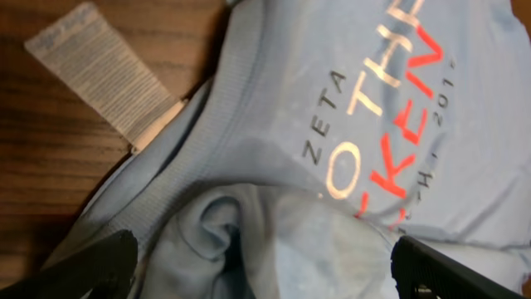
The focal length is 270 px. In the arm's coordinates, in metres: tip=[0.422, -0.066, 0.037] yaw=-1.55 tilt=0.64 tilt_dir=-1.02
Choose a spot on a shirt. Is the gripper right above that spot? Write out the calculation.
Shirt: at (274, 108)
Where the gripper would land: (223, 214)
Gap right in the picture: about 0.036 m
Gap up in the picture: about 0.048 m
Picture right, in the arm's axes = (cos(yaw), sin(yaw)) = (cos(-1.55), sin(-1.55)) = (0.021, -1.000)
Picture up, in the arm's axes = (-sin(yaw), cos(yaw)) = (1.000, 0.021)
Move = gap right * picture right + gap up * picture up = 0.036 * (0.021, -1.000) + 0.048 * (1.000, 0.021) = (0.049, -0.035) m
New position = tip + move = (0.422, -0.066) + (0.049, -0.035) = (0.471, -0.101) m
Distance to move = sqrt(0.049^2 + (-0.035)^2) = 0.060 m
Lined up (within 0.02 m)? 0.060 >= 0.02, so no
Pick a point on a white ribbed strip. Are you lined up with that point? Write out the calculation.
White ribbed strip: at (100, 71)
Where the gripper would land: (223, 214)
Gap right in the picture: about -0.045 m
Gap up in the picture: about 0.062 m
Picture right, in the arm's axes = (cos(yaw), sin(yaw)) = (cos(-1.55), sin(-1.55)) = (0.021, -1.000)
Picture up, in the arm's axes = (-sin(yaw), cos(yaw)) = (1.000, 0.021)
Move = gap right * picture right + gap up * picture up = -0.045 * (0.021, -1.000) + 0.062 * (1.000, 0.021) = (0.061, 0.046) m
New position = tip + move = (0.422, -0.066) + (0.061, 0.046) = (0.483, -0.020) m
Distance to move = sqrt(0.061^2 + 0.046^2) = 0.076 m
Lined up (within 0.02 m)? 0.076 >= 0.02, so no
